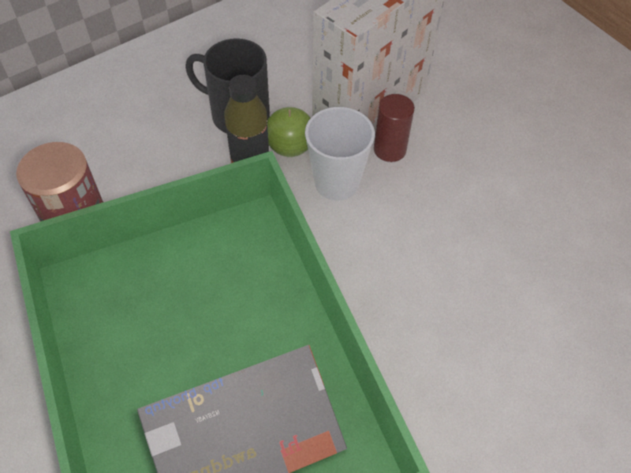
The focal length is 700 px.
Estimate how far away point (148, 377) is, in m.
0.741
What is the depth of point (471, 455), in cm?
70.4
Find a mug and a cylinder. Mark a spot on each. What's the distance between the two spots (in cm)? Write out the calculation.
Mug: pixel (226, 67), depth ≈ 92.2 cm
Cylinder: pixel (393, 127), depth ≈ 85.1 cm
Difference across the image ≈ 23.0 cm
Depth difference = 92.2 − 85.1 = 7.1 cm
Straight-line distance = √(difference across the image² + depth difference²) = √(23.0² + 7.1²) = 24.1 cm
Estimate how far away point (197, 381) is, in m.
0.739
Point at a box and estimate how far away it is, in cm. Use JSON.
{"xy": [371, 52], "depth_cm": 79.0}
